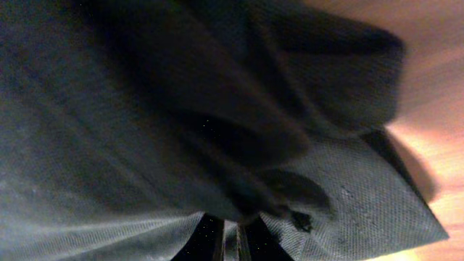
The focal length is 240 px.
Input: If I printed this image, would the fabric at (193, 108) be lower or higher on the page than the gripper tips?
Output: Higher
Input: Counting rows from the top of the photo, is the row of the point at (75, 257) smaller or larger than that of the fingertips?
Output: Larger
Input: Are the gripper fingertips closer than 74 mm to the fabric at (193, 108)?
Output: Yes
